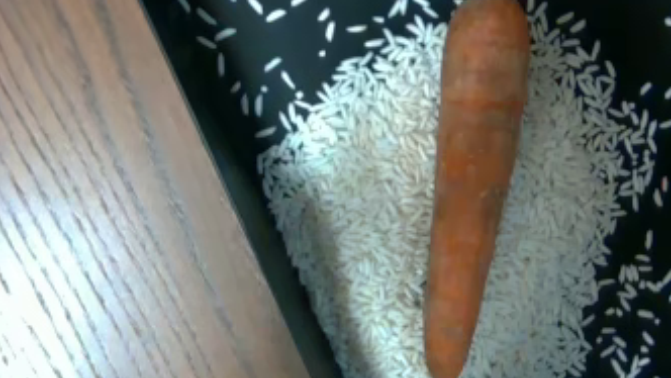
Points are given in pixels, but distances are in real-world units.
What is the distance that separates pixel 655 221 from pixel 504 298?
2.52 inches

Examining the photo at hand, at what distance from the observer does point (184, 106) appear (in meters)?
0.220

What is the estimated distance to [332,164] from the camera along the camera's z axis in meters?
0.224

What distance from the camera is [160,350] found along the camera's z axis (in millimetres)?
224

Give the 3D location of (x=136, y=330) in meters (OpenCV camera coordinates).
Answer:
(-0.068, 0.049, 0.223)

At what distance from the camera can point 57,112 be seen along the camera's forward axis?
0.215m

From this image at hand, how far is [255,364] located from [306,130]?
0.275ft

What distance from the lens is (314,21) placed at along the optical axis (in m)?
0.221

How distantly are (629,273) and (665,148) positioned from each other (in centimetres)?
4.8

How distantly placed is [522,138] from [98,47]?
146mm

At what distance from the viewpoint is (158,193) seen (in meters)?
0.221

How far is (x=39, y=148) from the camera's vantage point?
0.215 m

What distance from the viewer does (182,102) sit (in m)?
0.220

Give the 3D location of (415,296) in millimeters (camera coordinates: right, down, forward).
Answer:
(28, 38, 229)

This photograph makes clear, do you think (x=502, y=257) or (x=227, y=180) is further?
(x=502, y=257)

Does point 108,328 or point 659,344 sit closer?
point 108,328

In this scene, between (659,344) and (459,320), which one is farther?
(659,344)

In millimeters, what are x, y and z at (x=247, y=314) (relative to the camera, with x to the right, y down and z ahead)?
(-31, 44, 227)

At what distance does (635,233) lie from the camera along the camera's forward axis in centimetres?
24.0

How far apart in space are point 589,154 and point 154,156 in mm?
152

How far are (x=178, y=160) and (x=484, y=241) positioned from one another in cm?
10.4
